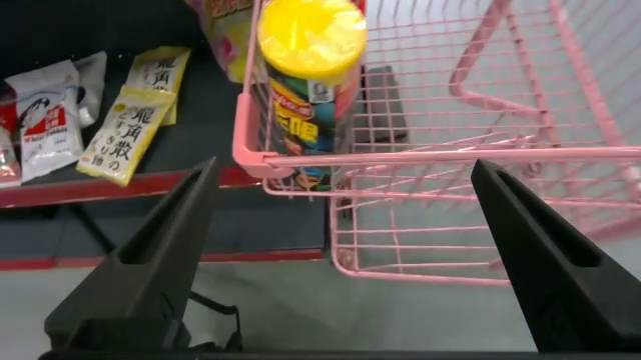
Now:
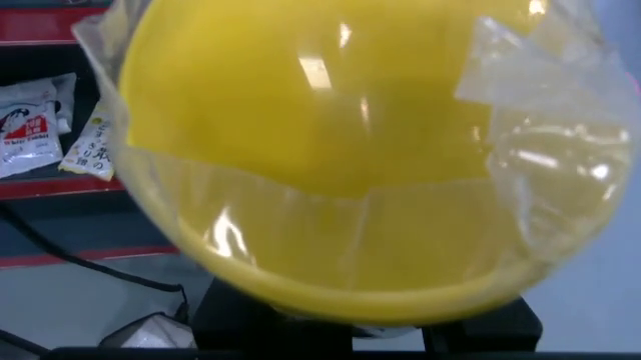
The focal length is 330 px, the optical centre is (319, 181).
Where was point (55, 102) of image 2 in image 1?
[78, 88]
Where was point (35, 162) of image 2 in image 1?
[54, 162]
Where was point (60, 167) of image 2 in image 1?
[77, 168]
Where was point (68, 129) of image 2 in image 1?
[90, 120]
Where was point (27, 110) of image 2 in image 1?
[48, 100]
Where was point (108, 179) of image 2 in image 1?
[125, 182]
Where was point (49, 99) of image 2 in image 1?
[69, 85]
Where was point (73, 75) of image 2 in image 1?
[102, 54]
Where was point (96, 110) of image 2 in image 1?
[121, 95]
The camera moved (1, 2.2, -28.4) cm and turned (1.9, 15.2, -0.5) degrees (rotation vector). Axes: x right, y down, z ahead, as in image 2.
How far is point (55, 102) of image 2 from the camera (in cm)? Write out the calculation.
Same point in image 1: (78, 88)
Lens distortion: small
Corrected for the turn = (78, 88) rotated by (-1.9, -15.2, 0.5) degrees = (-88, 72)
Disparity in x = -88 − 55 = -143 px
Pixels from centre = -88 − 319 = -407 px
Depth = (focal length × move right − pixels from centre × move ahead) / disparity = (330 × 1 − (-407) × (-28.4)) / (-143) = (330 − 11558.8) / (-143) = -11228.8 / (-143) = 78.5 cm
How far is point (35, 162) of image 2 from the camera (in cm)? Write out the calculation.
Same point in image 1: (54, 162)
Lens distortion: small
Corrected for the turn = (54, 162) rotated by (-1.9, -15.2, 0.5) degrees = (-134, 165)
Disparity in x = -134 − 35 = -169 px
Pixels from centre = -134 − 319 = -453 px
Depth = (focal length × move right − pixels from centre × move ahead) / disparity = (330 × 1 − (-453) × (-28.4)) / (-169) = (330 − 12865.2) / (-169) = -12535.2 / (-169) = 74.2 cm
